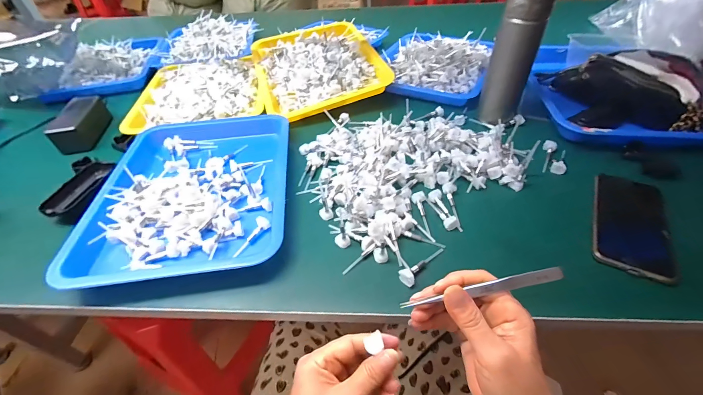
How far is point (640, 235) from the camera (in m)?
0.375
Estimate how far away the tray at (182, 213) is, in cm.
46.2
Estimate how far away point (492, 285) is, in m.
0.255
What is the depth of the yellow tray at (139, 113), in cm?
65.8
